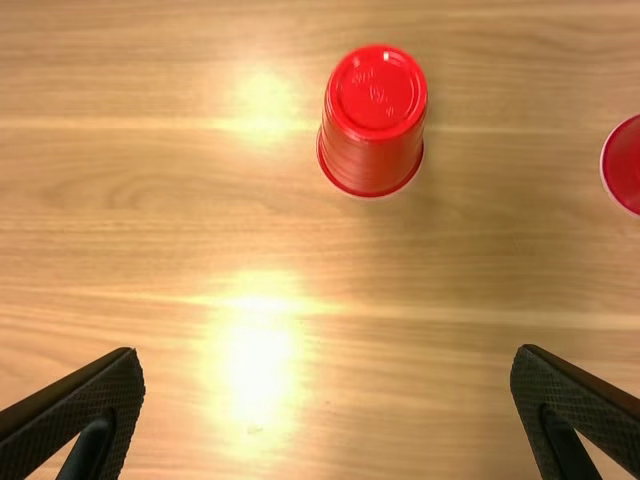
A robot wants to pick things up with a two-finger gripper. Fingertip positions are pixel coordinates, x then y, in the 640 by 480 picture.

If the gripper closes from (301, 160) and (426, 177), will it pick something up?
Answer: No

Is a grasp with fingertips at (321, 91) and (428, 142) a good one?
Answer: Yes

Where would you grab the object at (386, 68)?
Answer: [[311, 113], [435, 136]]

